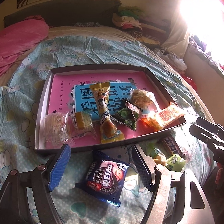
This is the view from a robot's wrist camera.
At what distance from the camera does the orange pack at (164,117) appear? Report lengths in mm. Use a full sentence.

From the lens, the orange pack at (164,117) is about 199 millimeters away.

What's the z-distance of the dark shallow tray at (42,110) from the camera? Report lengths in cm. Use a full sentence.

The dark shallow tray at (42,110) appears at a camera distance of 17.4 centimeters.

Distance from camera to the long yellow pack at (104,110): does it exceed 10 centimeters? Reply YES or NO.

YES

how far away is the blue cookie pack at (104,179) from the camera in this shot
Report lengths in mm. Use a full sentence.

From the viewpoint of this photo, the blue cookie pack at (104,179) is 126 millimeters away.

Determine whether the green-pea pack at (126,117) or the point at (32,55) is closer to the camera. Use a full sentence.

Comparing the green-pea pack at (126,117) with the point at (32,55), the nearer to the camera is the green-pea pack at (126,117).

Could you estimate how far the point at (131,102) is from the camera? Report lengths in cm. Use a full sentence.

In this image, the depth of the point at (131,102) is roughly 22.8 centimeters.

